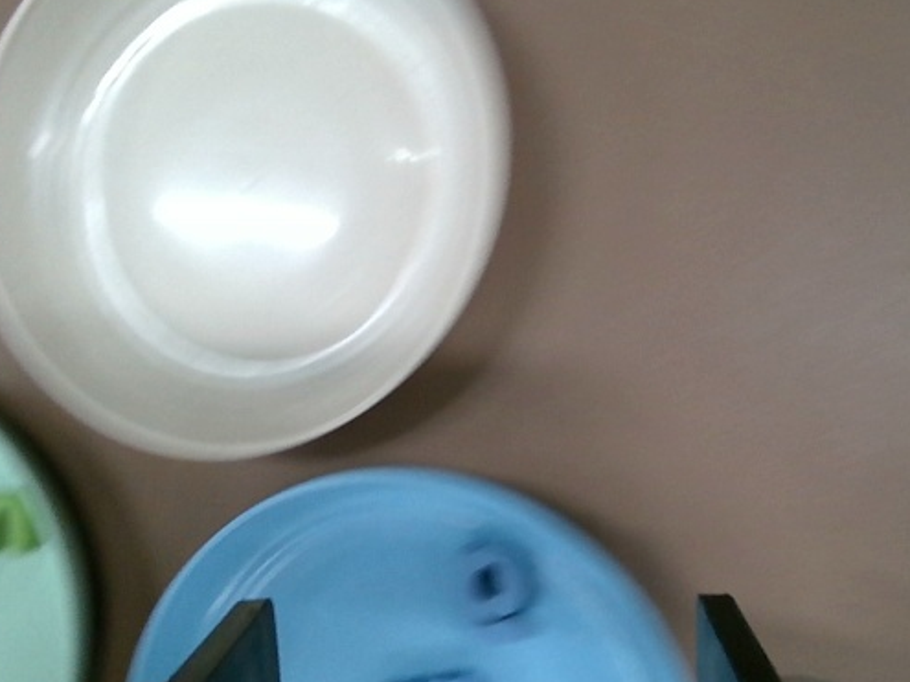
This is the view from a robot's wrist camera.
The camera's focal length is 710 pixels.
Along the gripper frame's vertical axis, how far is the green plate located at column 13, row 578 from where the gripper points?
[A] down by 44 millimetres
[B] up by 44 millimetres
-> A
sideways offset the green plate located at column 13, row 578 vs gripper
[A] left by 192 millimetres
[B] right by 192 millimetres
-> A
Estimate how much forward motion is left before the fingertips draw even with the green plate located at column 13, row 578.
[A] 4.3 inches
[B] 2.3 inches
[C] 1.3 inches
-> A
